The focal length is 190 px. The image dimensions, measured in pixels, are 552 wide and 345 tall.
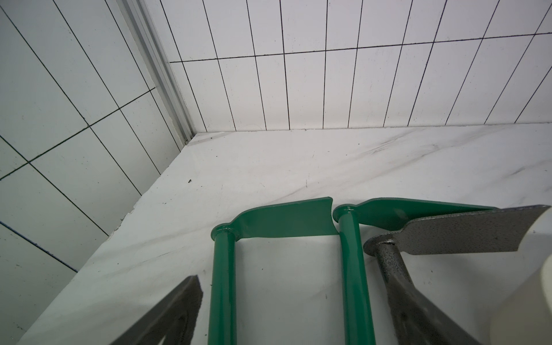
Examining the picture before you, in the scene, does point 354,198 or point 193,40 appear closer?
point 354,198

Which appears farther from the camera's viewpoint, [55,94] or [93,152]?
[93,152]

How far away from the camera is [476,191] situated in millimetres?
252

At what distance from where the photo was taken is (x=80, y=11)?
27.2 centimetres

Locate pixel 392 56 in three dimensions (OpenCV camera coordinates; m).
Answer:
(0.197, -0.198, 0.352)

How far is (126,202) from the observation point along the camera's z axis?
31.9 centimetres

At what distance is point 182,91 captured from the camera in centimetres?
42.8

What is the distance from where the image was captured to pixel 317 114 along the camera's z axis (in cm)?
42.5

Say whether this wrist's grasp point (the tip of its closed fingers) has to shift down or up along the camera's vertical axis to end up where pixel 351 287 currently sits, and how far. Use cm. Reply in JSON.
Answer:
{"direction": "down", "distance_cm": 3.8}

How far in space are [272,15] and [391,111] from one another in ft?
0.956

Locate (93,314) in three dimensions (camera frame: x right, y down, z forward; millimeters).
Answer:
(-182, 127, 185)

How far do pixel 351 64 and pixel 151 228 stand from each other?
1.356 feet

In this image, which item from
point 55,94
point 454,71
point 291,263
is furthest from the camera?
point 454,71

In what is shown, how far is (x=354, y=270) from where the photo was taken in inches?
6.60

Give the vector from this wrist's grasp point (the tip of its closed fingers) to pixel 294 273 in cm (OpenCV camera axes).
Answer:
(1.1, 4.6, 10.2)

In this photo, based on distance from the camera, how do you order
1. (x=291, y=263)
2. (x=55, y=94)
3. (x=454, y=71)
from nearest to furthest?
(x=291, y=263)
(x=55, y=94)
(x=454, y=71)

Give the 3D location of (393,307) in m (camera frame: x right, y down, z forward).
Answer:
(0.048, 0.055, 0.084)

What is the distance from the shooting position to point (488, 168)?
278 millimetres

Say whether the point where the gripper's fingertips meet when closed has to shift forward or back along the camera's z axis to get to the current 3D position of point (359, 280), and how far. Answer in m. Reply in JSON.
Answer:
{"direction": "forward", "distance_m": 0.066}

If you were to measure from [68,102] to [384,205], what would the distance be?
1.351 ft

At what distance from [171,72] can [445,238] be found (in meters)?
0.509

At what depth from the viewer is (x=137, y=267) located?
216 mm

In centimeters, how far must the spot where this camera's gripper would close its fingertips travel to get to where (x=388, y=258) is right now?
12.5

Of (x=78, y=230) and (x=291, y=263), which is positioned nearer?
(x=291, y=263)

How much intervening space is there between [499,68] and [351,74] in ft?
0.834

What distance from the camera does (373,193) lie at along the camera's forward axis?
0.265 m

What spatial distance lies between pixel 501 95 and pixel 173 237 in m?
0.606
